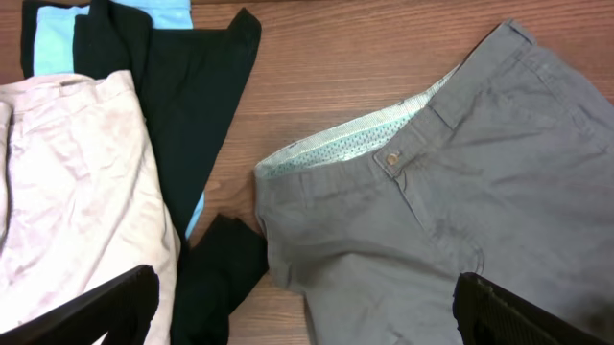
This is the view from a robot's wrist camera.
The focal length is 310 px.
Q: How far must the end effector move forward until its tips are level with the grey cloth at <472, 192>?
A: About 29.5 cm along the axis.
Q: How far does the TCP still need to travel forward to reach the level of the waistband at <327, 178>?
A: Looks like 30.3 cm.
Q: Before grasping the grey cloth at <472, 192>, does the gripper need to go left? Yes or no?
A: No
Q: Which direction, left or right, aligns the end effector with the waistband at <327, 178>?
A: The answer is right.
